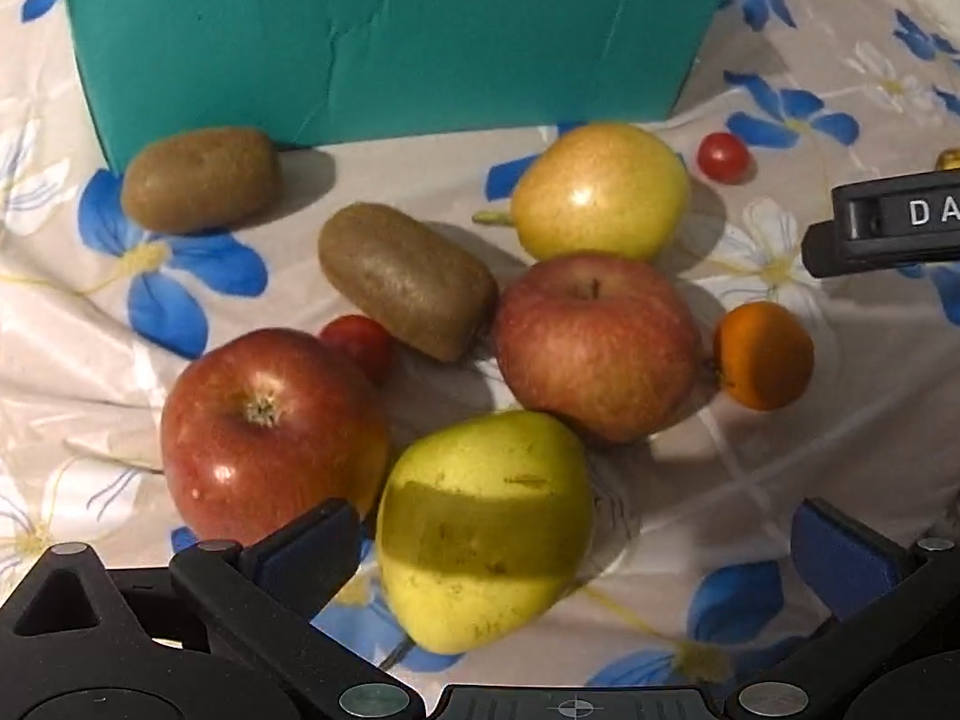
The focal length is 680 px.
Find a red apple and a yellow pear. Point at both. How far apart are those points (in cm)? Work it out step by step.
Red apple: at (271, 427), depth ≈ 15.7 cm
Yellow pear: at (482, 528), depth ≈ 16.4 cm
Difference in the image plane ≈ 5.8 cm
Depth difference = 16.4 − 15.7 = 0.7 cm
Distance = √(difference in the image plane² + depth difference²) = √(5.8² + 0.7²) = 5.8 cm
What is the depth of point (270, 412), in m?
0.159
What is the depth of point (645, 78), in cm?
31.1
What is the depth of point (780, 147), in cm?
35.7
